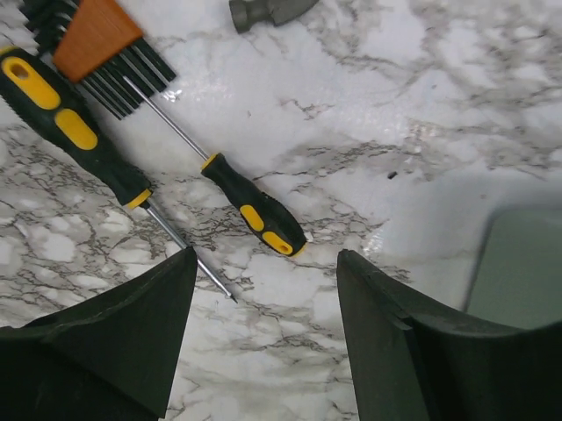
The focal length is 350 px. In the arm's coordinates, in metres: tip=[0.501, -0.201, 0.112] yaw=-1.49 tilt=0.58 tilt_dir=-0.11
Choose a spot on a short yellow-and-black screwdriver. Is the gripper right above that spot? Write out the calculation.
Short yellow-and-black screwdriver: at (268, 218)
Going straight down, the gripper lands at: (260, 212)
Gap right in the picture ≈ 0.005 m
Gap up in the picture ≈ -0.005 m
Picture right, in the arm's axes = (cos(yaw), sin(yaw)) = (cos(-1.49), sin(-1.49)) = (0.081, -0.997)
Picture up, in the arm's axes = (-sin(yaw), cos(yaw)) = (0.997, 0.081)
Move = gap right * picture right + gap up * picture up = 0.005 * (0.081, -0.997) + (-0.005) * (0.997, 0.081) = (-0.005, -0.005) m
Goal = tip + move = (0.501, -0.201) + (-0.005, -0.005) = (0.496, -0.206) m
Distance to move = sqrt((-0.005)^2 + (-0.005)^2) = 0.007 m
Lined up (within 0.02 m)? 0.007 < 0.02, so yes
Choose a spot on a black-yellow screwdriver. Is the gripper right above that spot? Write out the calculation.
Black-yellow screwdriver: at (36, 92)
Going straight down, the gripper lands at: (260, 212)
Gap right in the picture ≈ -0.114 m
Gap up in the picture ≈ 0.070 m
Picture right, in the arm's axes = (cos(yaw), sin(yaw)) = (cos(-1.49), sin(-1.49)) = (0.081, -0.997)
Picture up, in the arm's axes = (-sin(yaw), cos(yaw)) = (0.997, 0.081)
Move = gap right * picture right + gap up * picture up = -0.114 * (0.081, -0.997) + 0.070 * (0.997, 0.081) = (0.061, 0.119) m
Goal = tip + move = (0.501, -0.201) + (0.061, 0.119) = (0.562, -0.082) m
Distance to move = sqrt(0.061^2 + 0.119^2) = 0.134 m
Lined up (within 0.02 m)? 0.134 >= 0.02, so no
